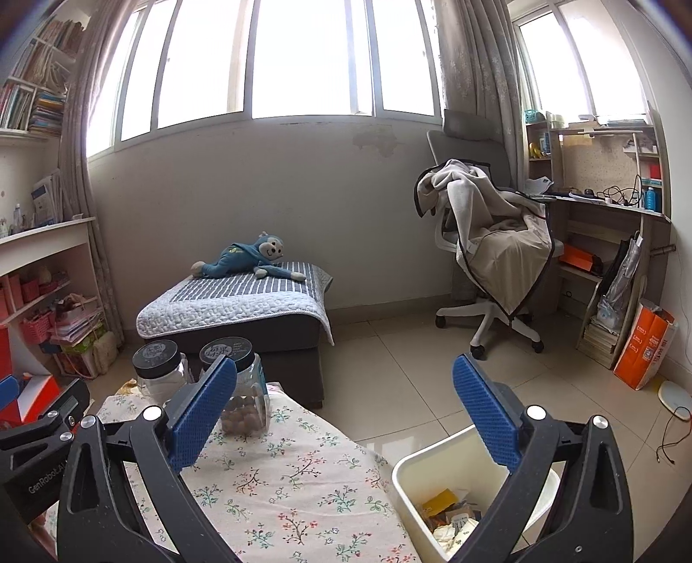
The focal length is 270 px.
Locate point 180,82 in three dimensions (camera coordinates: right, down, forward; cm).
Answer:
(-85.7, -103.1, 87.2)

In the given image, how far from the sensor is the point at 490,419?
3.06 inches

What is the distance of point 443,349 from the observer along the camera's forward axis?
1091 millimetres

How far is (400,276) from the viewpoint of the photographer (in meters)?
1.40

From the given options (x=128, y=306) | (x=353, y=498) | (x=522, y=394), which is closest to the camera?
(x=353, y=498)

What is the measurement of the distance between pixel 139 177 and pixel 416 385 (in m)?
1.55

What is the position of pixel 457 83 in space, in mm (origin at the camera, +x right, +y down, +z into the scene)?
(607, -1092, 1068)

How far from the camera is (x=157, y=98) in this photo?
0.85m

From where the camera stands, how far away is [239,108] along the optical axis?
101.1cm

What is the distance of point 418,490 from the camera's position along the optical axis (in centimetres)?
37.1

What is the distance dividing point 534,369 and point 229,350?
1094mm

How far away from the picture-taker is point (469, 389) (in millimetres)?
98

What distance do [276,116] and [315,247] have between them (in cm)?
66.8

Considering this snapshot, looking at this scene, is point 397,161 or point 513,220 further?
point 397,161

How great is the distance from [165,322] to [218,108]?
1.04m

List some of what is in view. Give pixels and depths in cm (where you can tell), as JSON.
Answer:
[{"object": "white trash bin", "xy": [415, 472], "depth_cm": 34.6}, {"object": "orange bag", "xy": [644, 349]}, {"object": "beige blanket", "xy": [497, 247], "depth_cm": 81.4}]

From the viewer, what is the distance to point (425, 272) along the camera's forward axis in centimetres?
143.0

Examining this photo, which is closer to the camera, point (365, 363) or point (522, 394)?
point (522, 394)
